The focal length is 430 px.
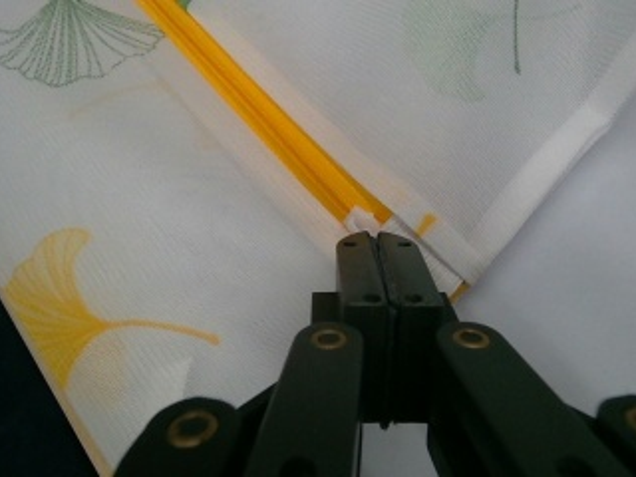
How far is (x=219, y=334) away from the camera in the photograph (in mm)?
123

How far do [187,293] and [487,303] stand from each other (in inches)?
3.41

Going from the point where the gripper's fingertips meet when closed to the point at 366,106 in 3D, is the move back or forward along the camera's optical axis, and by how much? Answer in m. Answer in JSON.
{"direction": "forward", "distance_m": 0.031}

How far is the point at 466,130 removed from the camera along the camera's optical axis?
136 mm

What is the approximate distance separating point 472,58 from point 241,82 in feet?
0.255

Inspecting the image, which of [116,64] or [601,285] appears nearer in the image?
[601,285]

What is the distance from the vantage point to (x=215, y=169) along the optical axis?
140 millimetres

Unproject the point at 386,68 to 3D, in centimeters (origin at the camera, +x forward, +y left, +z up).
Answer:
(14.4, -2.3, 5.7)

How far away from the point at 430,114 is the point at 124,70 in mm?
106

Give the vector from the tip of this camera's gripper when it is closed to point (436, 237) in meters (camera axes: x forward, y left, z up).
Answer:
(0.014, -0.021, 0.007)

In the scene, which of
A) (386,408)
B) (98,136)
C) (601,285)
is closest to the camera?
(386,408)

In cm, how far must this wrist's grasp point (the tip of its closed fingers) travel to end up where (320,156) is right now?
4.4

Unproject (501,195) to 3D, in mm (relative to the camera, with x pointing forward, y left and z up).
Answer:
(129, -56, 13)

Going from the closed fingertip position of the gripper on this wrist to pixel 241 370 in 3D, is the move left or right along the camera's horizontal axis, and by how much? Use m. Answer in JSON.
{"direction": "left", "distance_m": 0.033}

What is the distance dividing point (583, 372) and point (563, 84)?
0.087 m

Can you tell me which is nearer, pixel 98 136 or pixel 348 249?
pixel 348 249

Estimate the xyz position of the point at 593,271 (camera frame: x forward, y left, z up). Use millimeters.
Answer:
(123, -81, -10)

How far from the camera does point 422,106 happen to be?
140mm

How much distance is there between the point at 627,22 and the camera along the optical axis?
121 mm

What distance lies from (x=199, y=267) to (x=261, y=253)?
0.061 ft

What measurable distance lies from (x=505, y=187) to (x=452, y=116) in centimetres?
2.9

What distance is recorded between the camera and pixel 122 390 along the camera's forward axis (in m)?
0.110

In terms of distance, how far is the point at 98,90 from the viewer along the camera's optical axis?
0.150 metres

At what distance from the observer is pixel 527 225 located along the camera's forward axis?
5.05 inches

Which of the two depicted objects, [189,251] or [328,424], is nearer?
[328,424]

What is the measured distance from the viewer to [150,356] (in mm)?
121

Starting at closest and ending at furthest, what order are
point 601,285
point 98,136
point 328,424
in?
point 328,424 → point 601,285 → point 98,136
